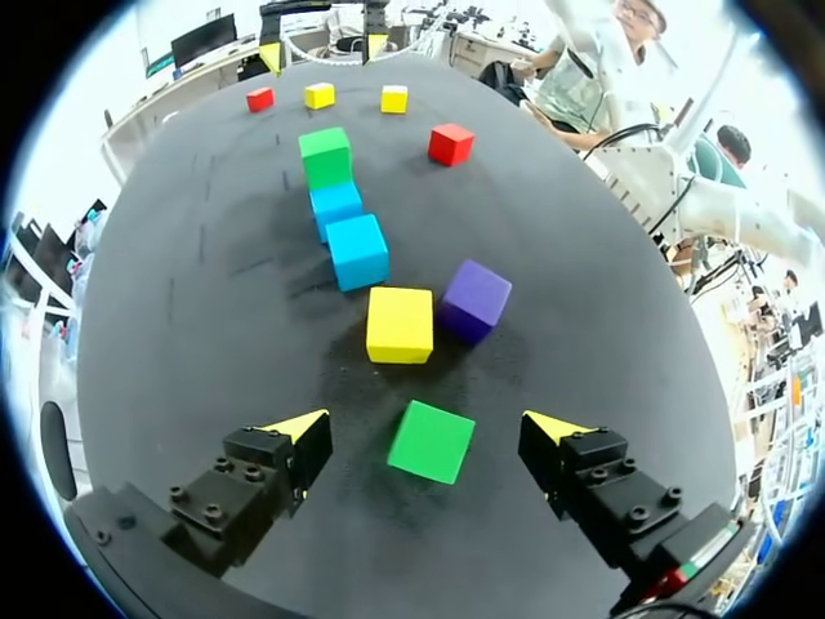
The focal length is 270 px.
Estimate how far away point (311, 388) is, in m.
0.135
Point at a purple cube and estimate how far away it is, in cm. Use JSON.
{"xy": [476, 301], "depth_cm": 13.7}
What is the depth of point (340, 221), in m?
0.159
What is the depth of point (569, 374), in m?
0.159
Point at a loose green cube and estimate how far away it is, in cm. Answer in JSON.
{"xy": [432, 442], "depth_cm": 10.6}
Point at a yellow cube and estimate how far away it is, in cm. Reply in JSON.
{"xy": [401, 324], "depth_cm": 12.6}
